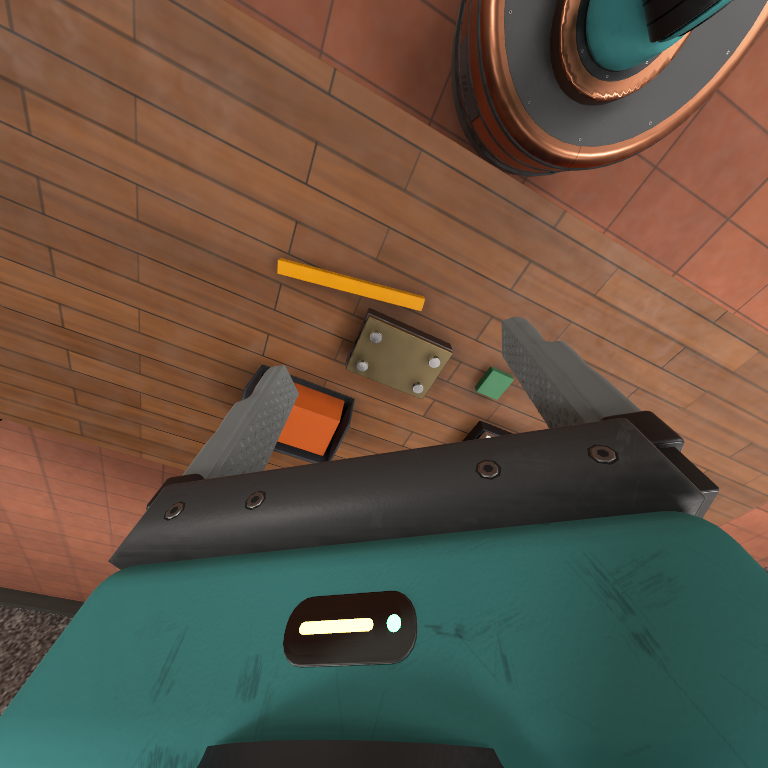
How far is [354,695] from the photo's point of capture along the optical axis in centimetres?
3.5

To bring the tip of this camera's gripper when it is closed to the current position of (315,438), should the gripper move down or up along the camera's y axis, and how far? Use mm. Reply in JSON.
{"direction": "down", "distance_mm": 120}

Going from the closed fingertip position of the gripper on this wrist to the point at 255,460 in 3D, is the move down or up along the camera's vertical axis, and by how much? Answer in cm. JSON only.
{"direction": "down", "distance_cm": 4.3}

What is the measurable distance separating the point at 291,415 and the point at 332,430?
0.082 meters

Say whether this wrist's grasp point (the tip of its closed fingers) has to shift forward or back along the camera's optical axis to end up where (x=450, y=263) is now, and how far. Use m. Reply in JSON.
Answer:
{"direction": "forward", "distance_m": 0.311}

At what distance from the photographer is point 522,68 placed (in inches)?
24.68

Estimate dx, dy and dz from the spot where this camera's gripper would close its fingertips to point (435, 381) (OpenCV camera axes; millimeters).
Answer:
(99, 8, 434)

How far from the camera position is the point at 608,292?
1.580 ft

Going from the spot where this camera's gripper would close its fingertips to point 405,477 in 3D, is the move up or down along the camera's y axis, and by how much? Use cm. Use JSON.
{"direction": "down", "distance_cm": 3.2}

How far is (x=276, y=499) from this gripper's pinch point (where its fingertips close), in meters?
0.100

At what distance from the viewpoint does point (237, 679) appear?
39 millimetres

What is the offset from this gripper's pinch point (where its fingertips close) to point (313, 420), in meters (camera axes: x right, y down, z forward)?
(-0.137, 0.081, 0.400)

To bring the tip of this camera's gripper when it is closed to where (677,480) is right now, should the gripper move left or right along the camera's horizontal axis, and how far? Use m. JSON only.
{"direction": "right", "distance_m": 0.044}

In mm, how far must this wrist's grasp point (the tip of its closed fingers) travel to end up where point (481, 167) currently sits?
392

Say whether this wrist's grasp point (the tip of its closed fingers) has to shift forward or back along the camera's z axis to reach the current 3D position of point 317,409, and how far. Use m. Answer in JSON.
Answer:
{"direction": "forward", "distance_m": 0.401}

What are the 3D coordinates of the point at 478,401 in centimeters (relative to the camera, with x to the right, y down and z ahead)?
(19.7, 3.7, 61.1)

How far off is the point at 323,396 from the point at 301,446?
0.363 feet

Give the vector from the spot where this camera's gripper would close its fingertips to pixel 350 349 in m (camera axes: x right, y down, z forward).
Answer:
(-0.066, -0.052, 0.394)

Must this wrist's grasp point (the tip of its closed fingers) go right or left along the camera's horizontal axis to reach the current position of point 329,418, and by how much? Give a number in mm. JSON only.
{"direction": "left", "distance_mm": 106}

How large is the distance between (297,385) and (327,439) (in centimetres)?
12.3
